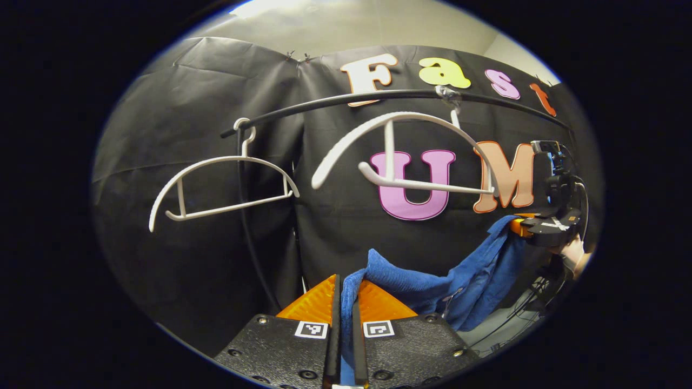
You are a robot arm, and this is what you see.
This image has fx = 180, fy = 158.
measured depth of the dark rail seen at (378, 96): 0.22m
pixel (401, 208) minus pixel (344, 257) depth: -0.09m
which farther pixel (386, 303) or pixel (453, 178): pixel (453, 178)
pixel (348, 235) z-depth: 0.67m
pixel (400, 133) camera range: 0.58m
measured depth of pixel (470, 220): 0.50m
